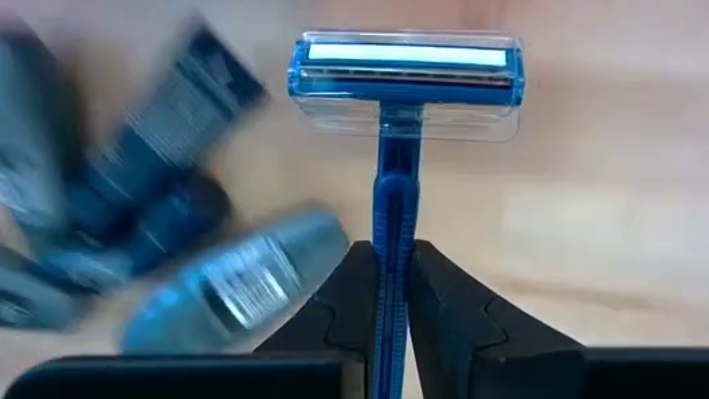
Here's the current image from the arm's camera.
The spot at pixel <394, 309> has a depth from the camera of 9.5 centimetres.
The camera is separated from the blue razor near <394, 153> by 8.8 centimetres.
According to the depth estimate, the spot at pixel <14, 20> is 21.5 centimetres from the camera.
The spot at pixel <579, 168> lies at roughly 18.3 centimetres from the camera.
